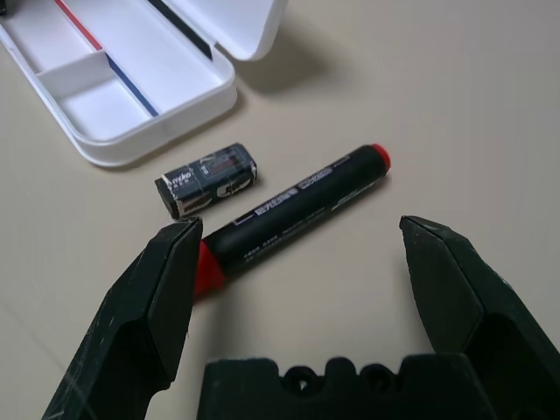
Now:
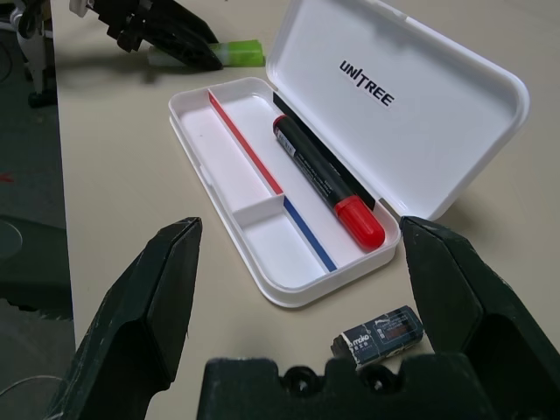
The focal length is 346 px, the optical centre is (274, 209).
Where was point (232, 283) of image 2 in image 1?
[46, 152]
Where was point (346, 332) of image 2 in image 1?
[166, 174]
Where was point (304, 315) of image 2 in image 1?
[131, 171]
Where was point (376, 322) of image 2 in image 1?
[201, 161]
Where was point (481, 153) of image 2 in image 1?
out of view
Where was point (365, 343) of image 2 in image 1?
[186, 180]
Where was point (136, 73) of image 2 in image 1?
out of view
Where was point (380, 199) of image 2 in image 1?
[215, 44]
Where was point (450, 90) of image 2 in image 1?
out of view
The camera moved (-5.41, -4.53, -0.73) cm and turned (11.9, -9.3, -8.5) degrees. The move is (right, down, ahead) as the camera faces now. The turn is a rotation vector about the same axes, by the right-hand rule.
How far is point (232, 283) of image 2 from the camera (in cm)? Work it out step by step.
In image 1: (46, 152)
Lens distortion: small
Without the rotation = (46, 152) rotated by (-11.9, 9.3, 8.5) degrees = (127, 200)
Parallax in x = 127 - 232 = -105 px
Pixels from centre = 127 - 274 = -147 px
Depth = (focal length * move right - pixels from centre * move ahead) / parallax = (346 * (-5.41) - (-147) * (-0.73)) / (-105) = (-1871.86 - 107.31) / (-105) = -1979.17 / (-105) = 18.8 cm
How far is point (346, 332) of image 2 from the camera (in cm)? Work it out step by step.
In image 1: (166, 174)
Lens distortion: small
Without the rotation = (166, 174) rotated by (-11.9, 9.3, 8.5) degrees = (226, 235)
Parallax in x = 226 - 346 = -120 px
Pixels from centre = 226 - 274 = -48 px
Depth = (focal length * move right - pixels from centre * move ahead) / parallax = (346 * (-5.41) - (-48) * (-0.73)) / (-120) = (-1871.86 - 35.04) / (-120) = -1906.9 / (-120) = 15.9 cm
